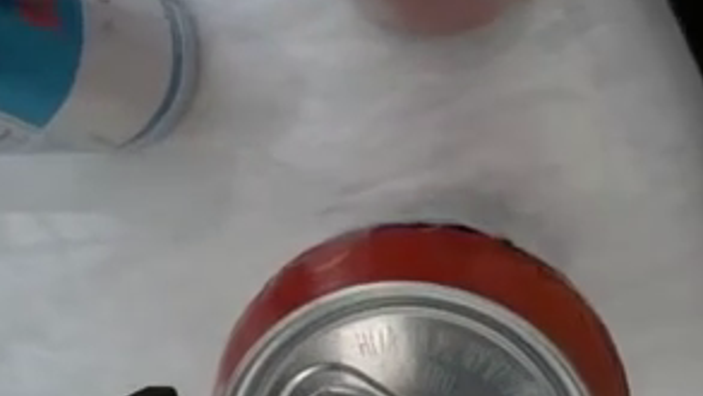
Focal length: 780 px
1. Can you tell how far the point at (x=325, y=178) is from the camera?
22.5 centimetres from the camera.
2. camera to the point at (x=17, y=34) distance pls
It's about 13.7 centimetres away.
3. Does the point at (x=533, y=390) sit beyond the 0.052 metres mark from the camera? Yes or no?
Yes
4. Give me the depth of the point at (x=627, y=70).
Roughly 20.7 centimetres from the viewpoint.
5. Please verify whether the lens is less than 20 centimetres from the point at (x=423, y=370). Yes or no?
Yes
